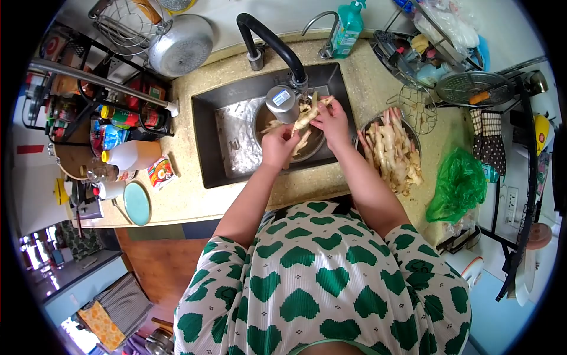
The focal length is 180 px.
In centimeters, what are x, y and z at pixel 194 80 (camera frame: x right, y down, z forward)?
(-36.0, -33.8, 57.0)

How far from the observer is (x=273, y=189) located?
58.9cm

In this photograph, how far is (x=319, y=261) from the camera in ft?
0.764

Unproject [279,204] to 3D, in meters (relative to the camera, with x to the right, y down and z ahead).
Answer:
(-0.031, 0.115, 0.594)

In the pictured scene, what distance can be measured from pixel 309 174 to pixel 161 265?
2.167 metres

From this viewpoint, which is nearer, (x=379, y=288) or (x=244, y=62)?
(x=379, y=288)

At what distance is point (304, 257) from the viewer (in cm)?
24.0

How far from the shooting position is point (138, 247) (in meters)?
1.464

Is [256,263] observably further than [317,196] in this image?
No

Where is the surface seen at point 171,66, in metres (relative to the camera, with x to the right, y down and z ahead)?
(-0.313, -0.273, 0.356)

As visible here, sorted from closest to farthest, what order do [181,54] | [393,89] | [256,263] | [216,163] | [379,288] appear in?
[379,288], [256,263], [181,54], [393,89], [216,163]

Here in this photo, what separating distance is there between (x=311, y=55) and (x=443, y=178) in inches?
28.67

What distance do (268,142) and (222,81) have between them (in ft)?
1.063

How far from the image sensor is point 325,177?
58.4 cm

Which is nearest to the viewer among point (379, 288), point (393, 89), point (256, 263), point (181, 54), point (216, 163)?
point (379, 288)

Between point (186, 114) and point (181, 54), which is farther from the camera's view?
point (186, 114)

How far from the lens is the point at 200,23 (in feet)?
1.018

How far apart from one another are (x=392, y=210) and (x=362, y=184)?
3.49 inches

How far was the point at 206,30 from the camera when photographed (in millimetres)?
340

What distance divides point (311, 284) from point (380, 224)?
0.726ft

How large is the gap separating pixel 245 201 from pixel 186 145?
1.207ft

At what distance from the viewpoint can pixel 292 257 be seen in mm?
242

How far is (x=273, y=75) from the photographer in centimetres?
61.8
